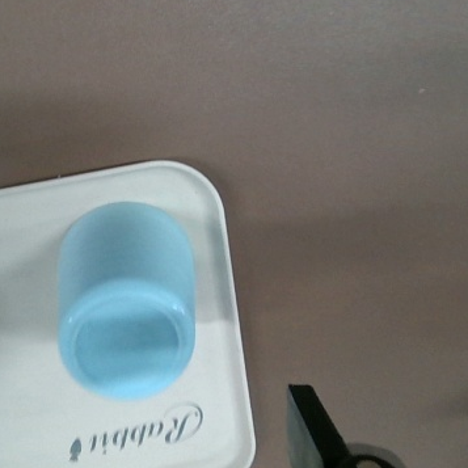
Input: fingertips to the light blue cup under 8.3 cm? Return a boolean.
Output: true
